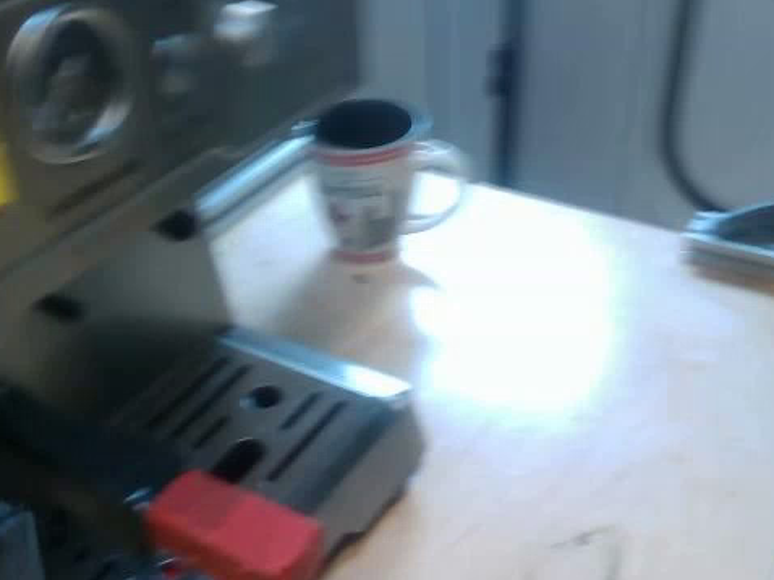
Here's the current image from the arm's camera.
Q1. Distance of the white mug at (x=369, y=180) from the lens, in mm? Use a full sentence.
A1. The white mug at (x=369, y=180) appears at a camera distance of 664 millimeters.

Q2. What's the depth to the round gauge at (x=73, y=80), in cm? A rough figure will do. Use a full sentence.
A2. In this image, the depth of the round gauge at (x=73, y=80) is roughly 28 centimeters.

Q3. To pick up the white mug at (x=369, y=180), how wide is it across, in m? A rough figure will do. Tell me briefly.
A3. For the white mug at (x=369, y=180), the width is 0.10 meters.

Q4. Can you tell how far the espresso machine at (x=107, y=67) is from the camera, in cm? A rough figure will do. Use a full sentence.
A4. Relative to the camera, the espresso machine at (x=107, y=67) sits at a depth of 29 centimeters.

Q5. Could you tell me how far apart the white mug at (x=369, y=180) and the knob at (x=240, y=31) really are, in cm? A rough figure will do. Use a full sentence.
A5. The segment joining the white mug at (x=369, y=180) and the knob at (x=240, y=31) has a length of 34 centimeters.

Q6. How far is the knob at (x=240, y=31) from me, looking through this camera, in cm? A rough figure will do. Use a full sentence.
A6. Along the camera's viewing axis, the knob at (x=240, y=31) is 33 centimeters out.

